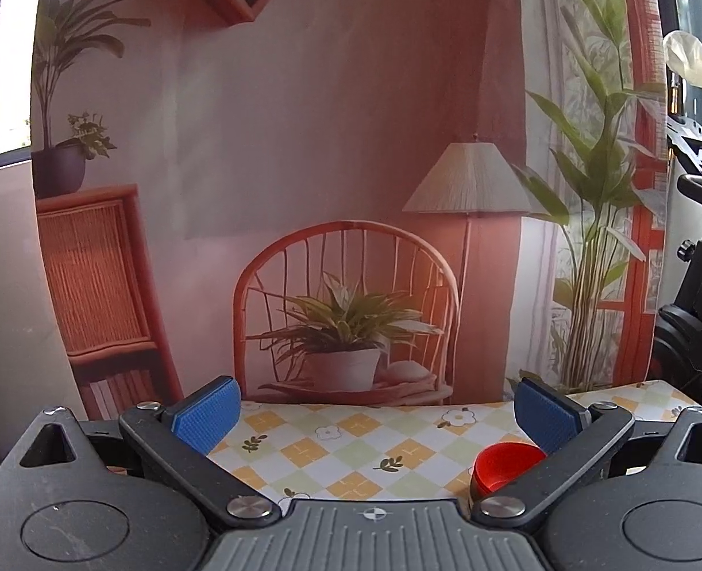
What's the length of the vector from the red bowl seen at (505, 468) to the spot at pixel (273, 92)? The distance is about 64.3 centimetres.
So is the spot at pixel (24, 268) further from the camera than 240 centimetres, would you say? (Y/N) N.
the spot at pixel (226, 127) vs the red bowl seen at (505, 468), which is further away Farther: the spot at pixel (226, 127)
How far away from the viewer does the spot at pixel (510, 279) sit? Close to 79.2 centimetres.
i need the depth for the spot at pixel (239, 17) 56.8 centimetres.
Is the separation between the spot at pixel (498, 41) and the camera under 100 centimetres? (Y/N) Y.
Compute the norm of the vector from the spot at pixel (510, 279) to the spot at pixel (226, 127). Around 58.4 centimetres.
